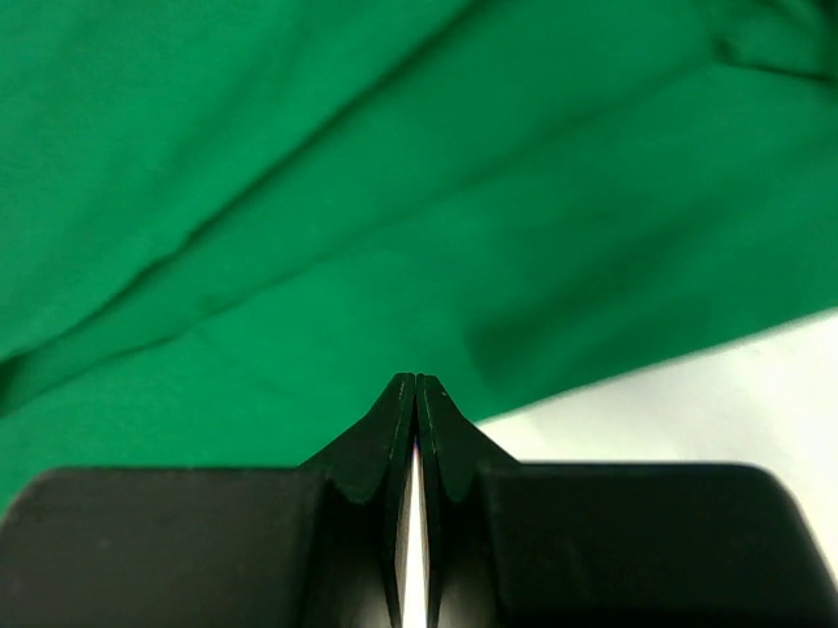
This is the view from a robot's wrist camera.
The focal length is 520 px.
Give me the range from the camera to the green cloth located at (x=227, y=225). 17.4 centimetres
